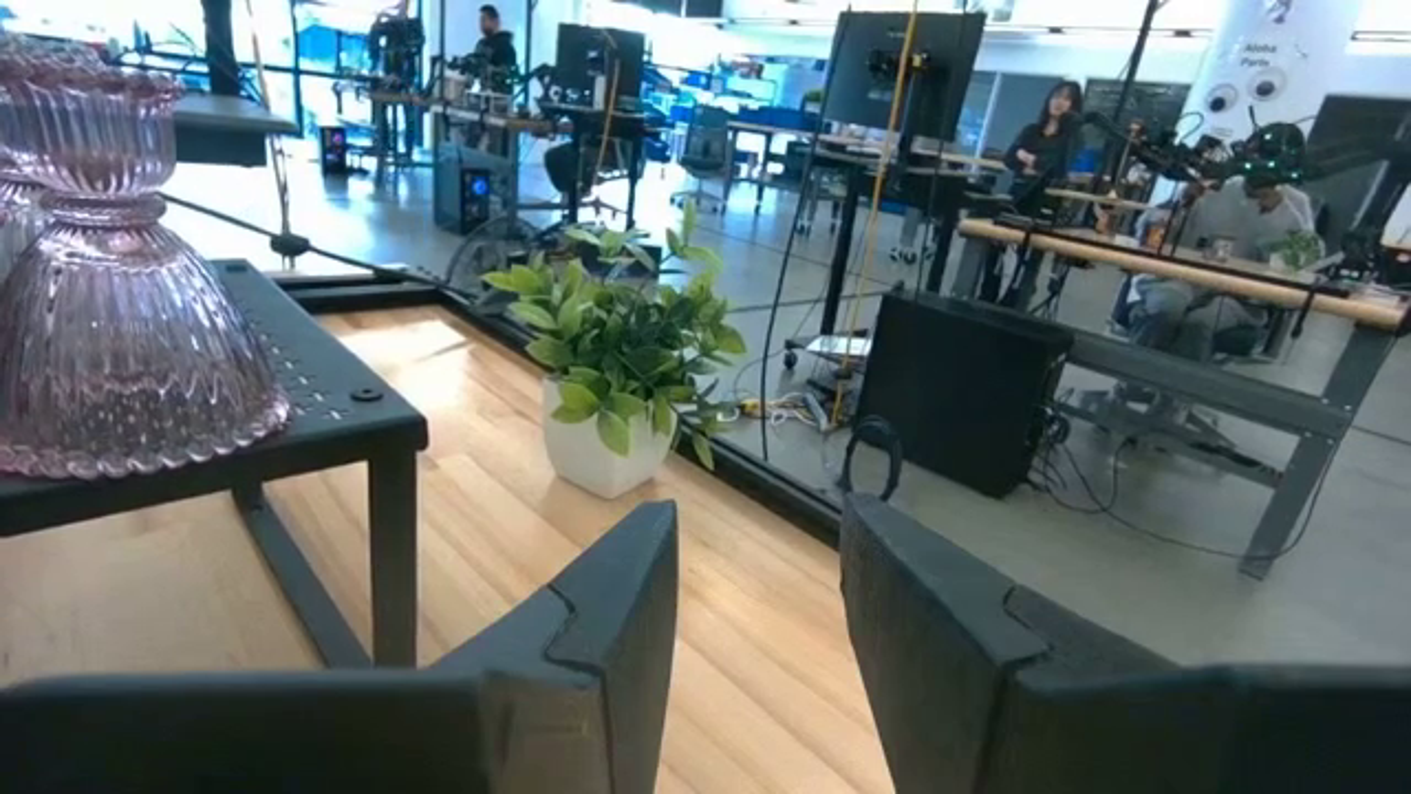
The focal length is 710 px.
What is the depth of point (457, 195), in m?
4.494
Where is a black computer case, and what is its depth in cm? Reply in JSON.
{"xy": [966, 356], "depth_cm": 223.4}
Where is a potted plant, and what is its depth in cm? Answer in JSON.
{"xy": [629, 338], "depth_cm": 41.4}
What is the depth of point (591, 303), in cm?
41.8
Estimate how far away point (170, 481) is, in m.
0.177
